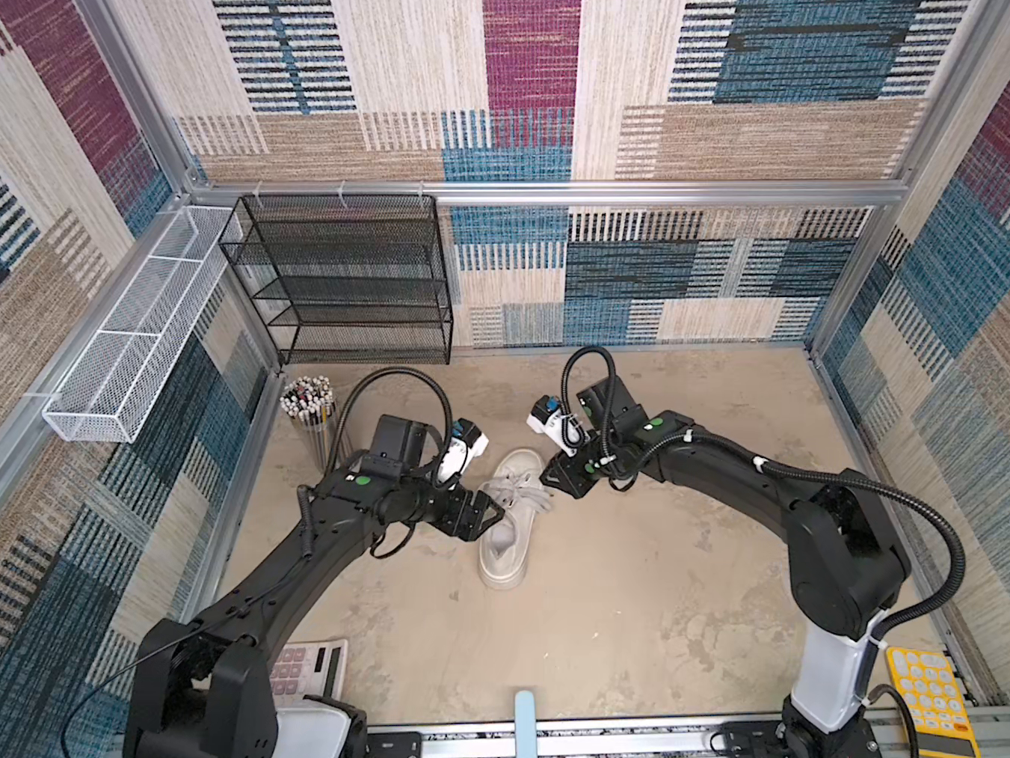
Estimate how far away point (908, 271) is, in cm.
97.0
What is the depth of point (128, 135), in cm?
82.7
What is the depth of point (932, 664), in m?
0.818
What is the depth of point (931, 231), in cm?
91.7
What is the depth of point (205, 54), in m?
0.798
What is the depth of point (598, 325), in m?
1.228
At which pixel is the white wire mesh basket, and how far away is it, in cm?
(116, 379), 72.9 cm
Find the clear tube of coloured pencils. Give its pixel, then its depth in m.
(310, 402), 0.905 m
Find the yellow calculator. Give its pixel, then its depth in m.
(929, 676), 0.804 m
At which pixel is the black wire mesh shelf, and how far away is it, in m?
(327, 274), 1.105 m
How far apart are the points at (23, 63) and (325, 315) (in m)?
0.589
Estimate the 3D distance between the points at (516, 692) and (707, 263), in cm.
84.1
